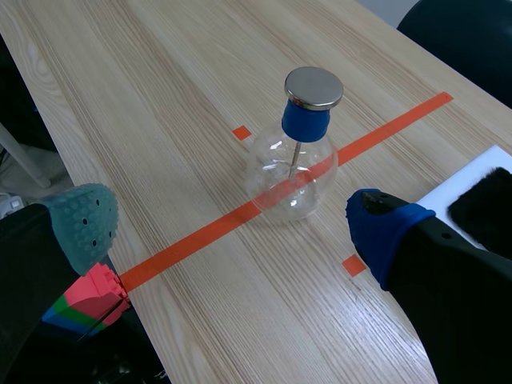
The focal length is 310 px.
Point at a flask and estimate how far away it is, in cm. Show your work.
Location: (292, 162)
Opposite edges: (267, 128), (337, 163)
Span in the image = √((337 − 267)² + (163 − 128)²) = 78 px
True span ≈ 7.8 cm
Distance = focal length × true span ÷ span in the image = 310 × 7.8 ÷ 78 = 31.0 cm
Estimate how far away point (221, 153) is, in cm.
39.5
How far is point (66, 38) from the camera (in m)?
0.485
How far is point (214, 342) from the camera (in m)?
0.284
